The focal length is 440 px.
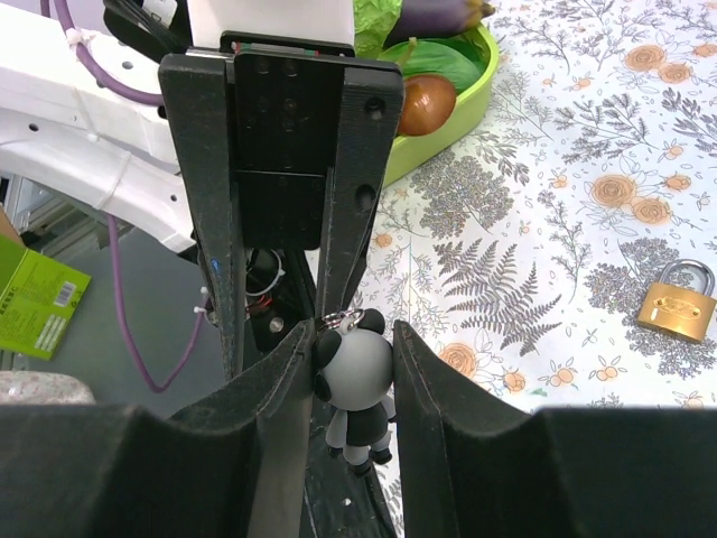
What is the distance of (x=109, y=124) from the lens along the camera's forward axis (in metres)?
0.29

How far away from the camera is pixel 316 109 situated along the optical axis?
161mm

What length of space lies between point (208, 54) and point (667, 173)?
1.491ft

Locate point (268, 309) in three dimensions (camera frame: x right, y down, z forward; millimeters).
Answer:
(-114, 45, 554)

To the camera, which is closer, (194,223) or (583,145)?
(194,223)

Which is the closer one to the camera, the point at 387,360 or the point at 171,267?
the point at 387,360

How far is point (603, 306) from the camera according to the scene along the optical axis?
15.80 inches

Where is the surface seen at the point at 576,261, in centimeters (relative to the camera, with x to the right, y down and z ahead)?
(21.3, -1.2, 42.9)

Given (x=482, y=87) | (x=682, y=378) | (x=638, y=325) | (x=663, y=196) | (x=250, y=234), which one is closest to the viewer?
(x=250, y=234)

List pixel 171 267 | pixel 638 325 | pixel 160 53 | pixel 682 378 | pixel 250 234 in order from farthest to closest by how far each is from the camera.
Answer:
pixel 171 267
pixel 638 325
pixel 682 378
pixel 160 53
pixel 250 234

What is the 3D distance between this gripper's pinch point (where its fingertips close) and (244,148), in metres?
0.08

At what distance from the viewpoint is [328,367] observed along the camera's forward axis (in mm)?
101

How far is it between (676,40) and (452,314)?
15.81 inches

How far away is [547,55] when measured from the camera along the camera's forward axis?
0.56 meters

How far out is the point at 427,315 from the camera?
0.47 metres

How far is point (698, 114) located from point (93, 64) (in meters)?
0.54

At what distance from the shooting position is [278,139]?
16.7 cm

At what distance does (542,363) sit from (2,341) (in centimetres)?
72.2

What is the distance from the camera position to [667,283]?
388 millimetres

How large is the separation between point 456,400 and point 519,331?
0.36 meters

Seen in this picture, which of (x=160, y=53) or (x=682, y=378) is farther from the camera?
(x=682, y=378)

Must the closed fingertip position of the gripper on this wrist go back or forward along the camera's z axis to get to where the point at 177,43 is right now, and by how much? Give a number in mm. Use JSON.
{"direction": "forward", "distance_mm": 64}

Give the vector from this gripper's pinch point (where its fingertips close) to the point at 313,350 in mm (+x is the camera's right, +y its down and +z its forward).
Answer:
(-12, 3, -19)

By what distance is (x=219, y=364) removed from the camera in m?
0.55

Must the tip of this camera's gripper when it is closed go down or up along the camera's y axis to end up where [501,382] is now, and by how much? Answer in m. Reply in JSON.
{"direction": "down", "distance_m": 0.082}

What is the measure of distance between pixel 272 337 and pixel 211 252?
1.252 feet

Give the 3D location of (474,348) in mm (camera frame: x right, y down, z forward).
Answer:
(114, 73, 433)
